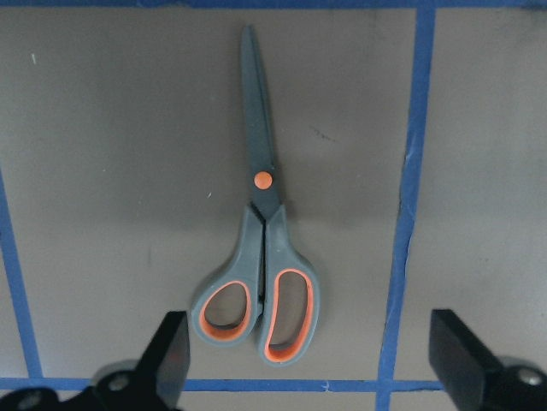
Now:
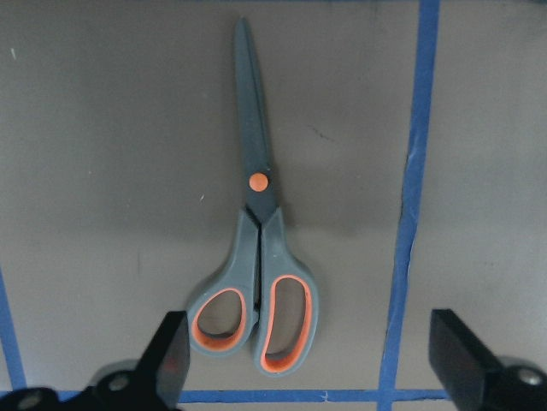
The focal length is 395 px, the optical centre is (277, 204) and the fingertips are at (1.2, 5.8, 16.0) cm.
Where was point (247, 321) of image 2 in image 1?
[252, 313]
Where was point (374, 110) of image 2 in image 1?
[373, 112]
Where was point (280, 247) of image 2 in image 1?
[283, 242]
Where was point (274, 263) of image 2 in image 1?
[277, 257]
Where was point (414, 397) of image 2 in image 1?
[413, 388]
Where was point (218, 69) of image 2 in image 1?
[225, 74]
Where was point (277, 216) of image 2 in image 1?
[280, 212]
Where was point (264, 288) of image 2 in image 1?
[268, 282]
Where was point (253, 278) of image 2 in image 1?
[257, 272]
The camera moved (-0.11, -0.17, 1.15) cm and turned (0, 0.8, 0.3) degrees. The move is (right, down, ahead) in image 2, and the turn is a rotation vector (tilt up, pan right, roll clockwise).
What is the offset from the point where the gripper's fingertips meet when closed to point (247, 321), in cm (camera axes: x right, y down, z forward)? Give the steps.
Match in image 1: (252, 313)
Lens distortion: small
With the camera's turn undone = (252, 313) rotated by (0, -0.8, -0.3) degrees = (247, 313)
Shift in y = 313 - 321 = -8 px, too small to triangulate
Estimated depth ≈ 22.8 cm
Right of the camera = (x - centre x) · depth / focal length = (247 - 277) · 22.8 / 395 = -1.7 cm
Down from the camera = (y - centre y) · depth / focal length = (321 - 204) · 22.8 / 395 = 6.8 cm
From the fingertips = (right, down, depth) - fingertips = (-1.7, 6.8, 22.8) - (1.2, 5.8, 16.0) = (-2.9, 1.0, 6.8) cm
Between the fingers? no
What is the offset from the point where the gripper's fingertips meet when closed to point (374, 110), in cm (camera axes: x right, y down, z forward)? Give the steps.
Match in image 1: (373, 112)
Lens distortion: small
With the camera's turn undone = (373, 112) rotated by (0, -0.8, -0.3) degrees = (367, 112)
Shift in x = 367 - 374 = -7 px, too small to triangulate
Estimated depth ≈ 20.6 cm
Right of the camera = (x - centre x) · depth / focal length = (374 - 277) · 20.6 / 395 = 5.1 cm
Down from the camera = (y - centre y) · depth / focal length = (110 - 204) · 20.6 / 395 = -4.9 cm
From the fingertips = (right, down, depth) - fingertips = (5.1, -4.9, 20.6) - (1.2, 5.8, 16.0) = (3.9, -10.7, 4.6) cm
Between the fingers? no
